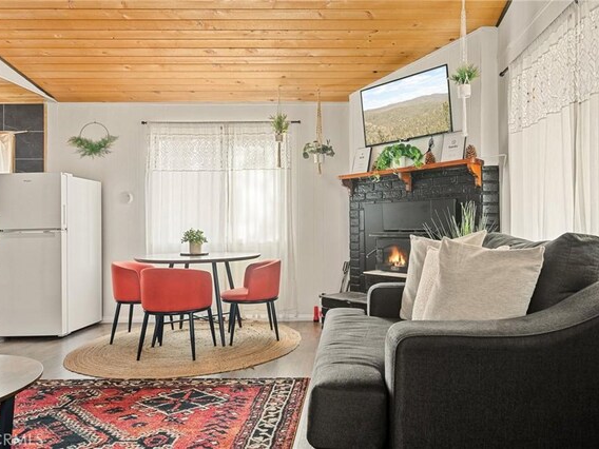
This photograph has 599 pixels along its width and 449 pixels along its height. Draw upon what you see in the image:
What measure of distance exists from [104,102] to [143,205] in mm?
1236

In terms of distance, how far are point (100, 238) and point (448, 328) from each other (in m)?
4.92

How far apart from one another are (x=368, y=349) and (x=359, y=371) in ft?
1.26

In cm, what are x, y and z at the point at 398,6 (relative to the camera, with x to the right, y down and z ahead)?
(75, -166, 400)

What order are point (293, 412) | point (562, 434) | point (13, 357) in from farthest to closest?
point (293, 412), point (13, 357), point (562, 434)

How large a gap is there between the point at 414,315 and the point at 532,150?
172cm

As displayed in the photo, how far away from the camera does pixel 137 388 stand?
3283 mm

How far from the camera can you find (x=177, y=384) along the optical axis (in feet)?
11.0

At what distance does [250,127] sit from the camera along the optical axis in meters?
5.86

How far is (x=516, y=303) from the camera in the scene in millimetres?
1896

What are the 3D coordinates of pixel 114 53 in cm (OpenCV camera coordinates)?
(-168, -155, 473)

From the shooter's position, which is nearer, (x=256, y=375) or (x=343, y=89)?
(x=256, y=375)

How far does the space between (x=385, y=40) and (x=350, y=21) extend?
1.39ft

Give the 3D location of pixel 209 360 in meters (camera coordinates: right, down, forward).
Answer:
(-0.68, 1.03, 3.93)

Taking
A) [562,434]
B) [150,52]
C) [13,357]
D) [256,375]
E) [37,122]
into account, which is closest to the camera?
[562,434]

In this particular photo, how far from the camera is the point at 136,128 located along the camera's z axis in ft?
19.4

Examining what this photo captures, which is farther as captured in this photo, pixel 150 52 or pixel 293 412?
pixel 150 52

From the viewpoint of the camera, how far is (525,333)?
160 centimetres

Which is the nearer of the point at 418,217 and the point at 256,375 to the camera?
the point at 256,375

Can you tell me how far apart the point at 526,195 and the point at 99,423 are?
2987mm

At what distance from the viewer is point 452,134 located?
439 centimetres

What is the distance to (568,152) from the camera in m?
2.84

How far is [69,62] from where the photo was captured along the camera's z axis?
493 centimetres
